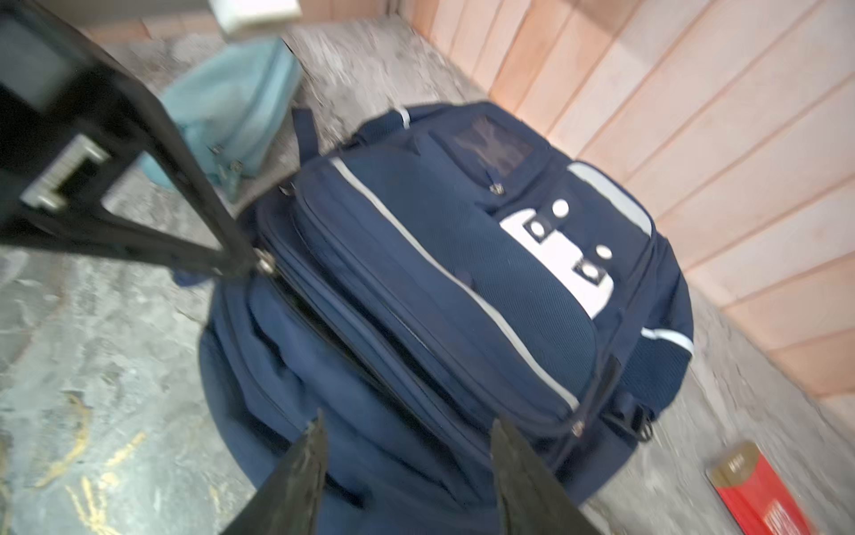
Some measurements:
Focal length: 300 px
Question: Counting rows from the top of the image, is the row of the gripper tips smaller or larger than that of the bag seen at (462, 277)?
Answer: larger

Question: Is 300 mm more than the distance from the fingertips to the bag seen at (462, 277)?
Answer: yes

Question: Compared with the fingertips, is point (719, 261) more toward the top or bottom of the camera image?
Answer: top

